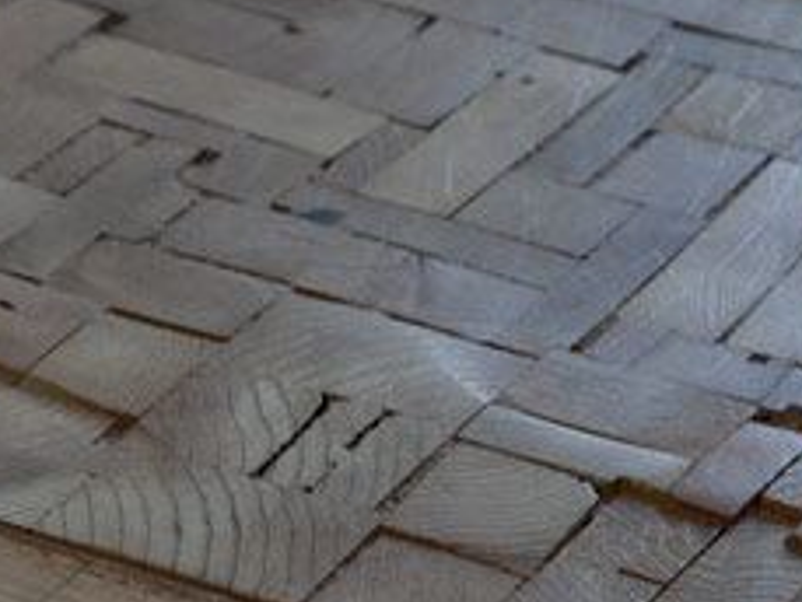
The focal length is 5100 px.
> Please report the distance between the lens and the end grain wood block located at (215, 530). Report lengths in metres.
2.027
